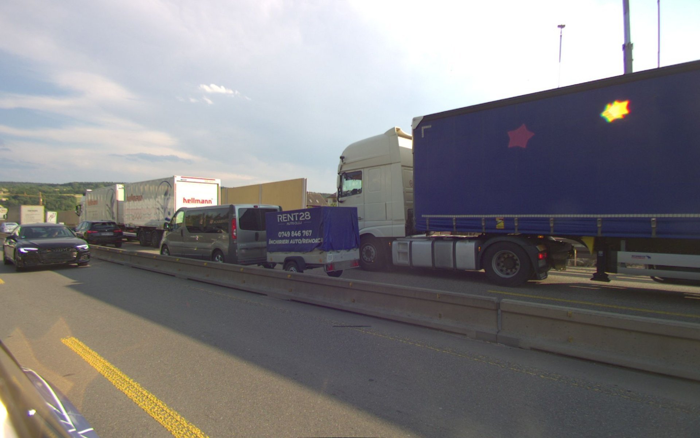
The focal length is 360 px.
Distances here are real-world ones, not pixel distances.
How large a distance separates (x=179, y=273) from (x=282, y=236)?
10.3 ft

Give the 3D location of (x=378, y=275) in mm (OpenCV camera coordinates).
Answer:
(900, 1479, 9628)

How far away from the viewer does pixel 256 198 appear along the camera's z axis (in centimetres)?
2837

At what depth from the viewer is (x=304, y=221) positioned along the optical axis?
26.9 feet

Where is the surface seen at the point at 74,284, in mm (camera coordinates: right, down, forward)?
(-6542, 1562, 8798)

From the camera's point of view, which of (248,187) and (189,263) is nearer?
(189,263)

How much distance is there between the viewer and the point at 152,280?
9320mm

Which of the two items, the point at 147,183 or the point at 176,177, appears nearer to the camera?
the point at 176,177

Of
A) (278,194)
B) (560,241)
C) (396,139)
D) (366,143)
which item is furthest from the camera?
(278,194)

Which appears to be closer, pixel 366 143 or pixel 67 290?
pixel 67 290

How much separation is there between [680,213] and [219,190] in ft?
61.7

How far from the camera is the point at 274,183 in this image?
88.5ft

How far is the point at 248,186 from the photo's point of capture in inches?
1147

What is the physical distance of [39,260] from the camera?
11787mm

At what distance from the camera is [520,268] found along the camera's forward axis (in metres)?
7.97

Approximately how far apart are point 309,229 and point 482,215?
3.90 metres

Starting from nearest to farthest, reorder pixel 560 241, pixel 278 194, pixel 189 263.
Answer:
1. pixel 560 241
2. pixel 189 263
3. pixel 278 194

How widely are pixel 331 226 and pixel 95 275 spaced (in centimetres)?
732

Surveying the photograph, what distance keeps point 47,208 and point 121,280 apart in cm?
6449

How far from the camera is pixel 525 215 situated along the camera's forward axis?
25.0 ft

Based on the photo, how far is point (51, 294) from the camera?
752 centimetres

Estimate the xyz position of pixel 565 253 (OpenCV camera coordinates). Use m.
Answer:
(4.47, 0.70, 7.36)

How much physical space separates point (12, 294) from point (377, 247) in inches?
307
